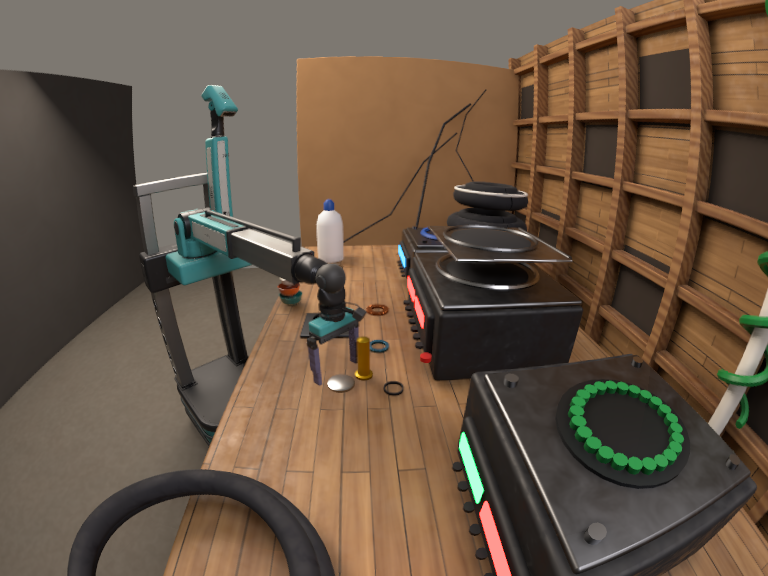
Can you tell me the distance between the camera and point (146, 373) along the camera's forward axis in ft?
6.69

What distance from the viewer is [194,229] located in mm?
1182

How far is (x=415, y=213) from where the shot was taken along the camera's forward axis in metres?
2.91

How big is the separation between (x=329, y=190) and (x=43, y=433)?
2877 mm

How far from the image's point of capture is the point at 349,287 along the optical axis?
1.59 metres

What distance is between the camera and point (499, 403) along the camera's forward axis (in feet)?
1.74

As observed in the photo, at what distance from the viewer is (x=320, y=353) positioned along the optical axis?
1.08m

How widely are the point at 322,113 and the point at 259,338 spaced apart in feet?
6.92

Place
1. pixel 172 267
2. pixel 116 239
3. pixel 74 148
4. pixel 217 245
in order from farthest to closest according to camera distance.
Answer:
pixel 116 239, pixel 74 148, pixel 172 267, pixel 217 245

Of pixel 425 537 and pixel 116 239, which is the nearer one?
pixel 425 537

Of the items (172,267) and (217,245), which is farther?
(172,267)

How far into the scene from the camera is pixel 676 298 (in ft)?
3.67

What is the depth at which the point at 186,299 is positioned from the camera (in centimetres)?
322.7

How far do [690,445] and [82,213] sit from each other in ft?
13.80

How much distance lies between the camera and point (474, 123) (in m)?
2.63

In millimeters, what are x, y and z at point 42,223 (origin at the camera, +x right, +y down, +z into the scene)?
(-2967, -560, 1904)

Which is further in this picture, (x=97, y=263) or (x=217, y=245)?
(x=97, y=263)

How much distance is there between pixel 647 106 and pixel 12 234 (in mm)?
4296

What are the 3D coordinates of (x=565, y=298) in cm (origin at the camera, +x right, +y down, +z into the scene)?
(53.0, 3.1, 91.2)

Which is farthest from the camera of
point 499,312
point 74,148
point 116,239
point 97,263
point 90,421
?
point 116,239

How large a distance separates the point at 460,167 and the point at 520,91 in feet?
3.04

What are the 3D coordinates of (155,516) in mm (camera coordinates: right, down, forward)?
(-1031, 1031, 1071)

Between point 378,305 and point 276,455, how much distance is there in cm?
80.3
